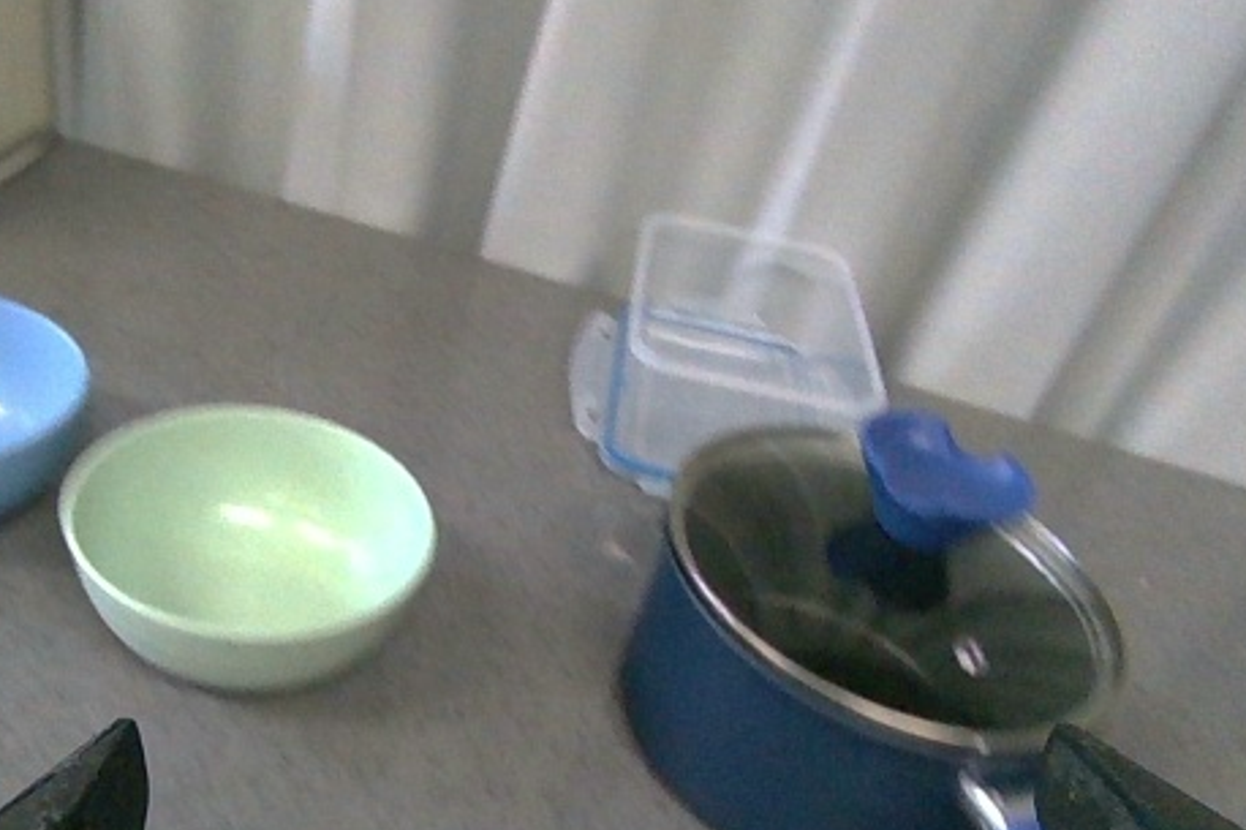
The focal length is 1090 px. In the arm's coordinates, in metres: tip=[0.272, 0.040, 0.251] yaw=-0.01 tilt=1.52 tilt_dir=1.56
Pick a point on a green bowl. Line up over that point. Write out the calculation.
Green bowl: pixel (246, 540)
Where the gripper would land: below the picture
Offset right in the picture ≈ -0.077 m
Offset up in the picture ≈ 0.301 m
Picture right, in the arm's axes = (cos(yaw), sin(yaw)) = (cos(-0.01), sin(-0.01)) = (1.000, -0.010)
Picture up, in the arm's axes = (-sin(yaw), cos(yaw)) = (0.010, 1.000)
Move = offset right × picture right + offset up × picture up = -0.077 × (1.000, -0.010) + 0.301 × (0.010, 1.000) = (-0.074, 0.302) m
Goal = tip + move = (0.272, 0.040) + (-0.074, 0.302) = (0.198, 0.342) m
Length of the move = √((-0.074)² + 0.302²) = 0.311 m
Lined up to begin with (within 0.02 m)? 0.311 ≥ 0.02, so no
